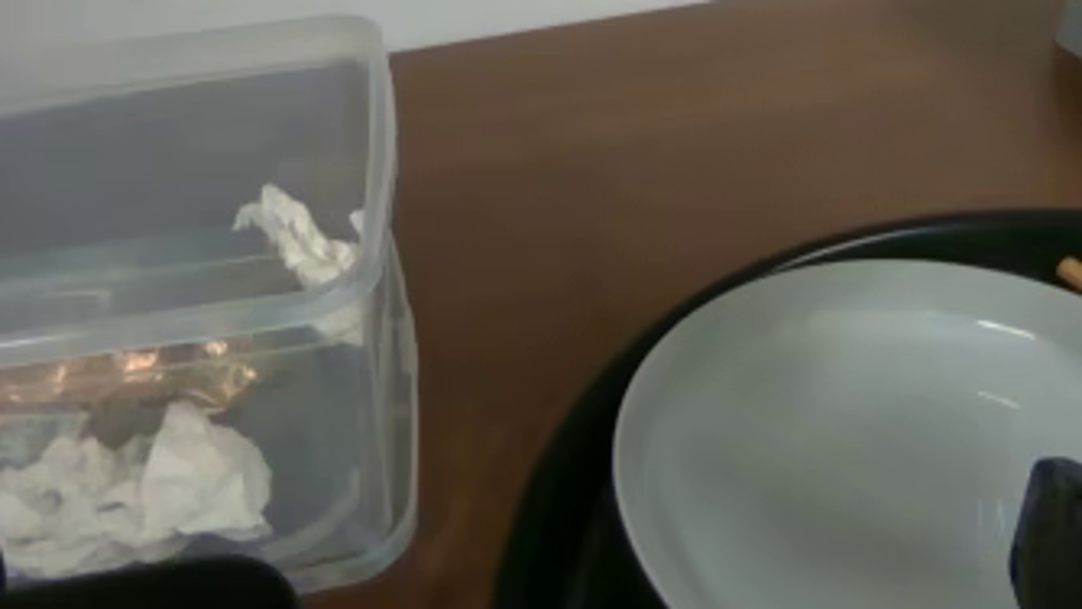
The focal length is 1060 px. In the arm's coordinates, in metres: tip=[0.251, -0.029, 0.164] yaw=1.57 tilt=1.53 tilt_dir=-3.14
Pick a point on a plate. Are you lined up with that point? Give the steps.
Plate: at (937, 442)
Where the gripper would land if lowered vertically: below the image
Gap right in the image ~ 0.118 m
Gap up in the image ~ 0.175 m
Image right, in the arm's axes = (cos(yaw), sin(yaw)) = (cos(1.57), sin(1.57)) = (0.001, 1.000)
Image up, in the arm's axes = (-sin(yaw), cos(yaw)) = (-1.000, 0.001)
Move = gap right * image right + gap up * image up = 0.118 * (0.001, 1.000) + 0.175 * (-1.000, 0.001) = (-0.175, 0.118) m
Target = tip + move = (0.251, -0.029) + (-0.175, 0.118) = (0.076, 0.089) m
Distance to move = sqrt((-0.175)**2 + 0.118**2) = 0.211 m
Lined up (within 0.02 m)? 0.211 >= 0.02, so no
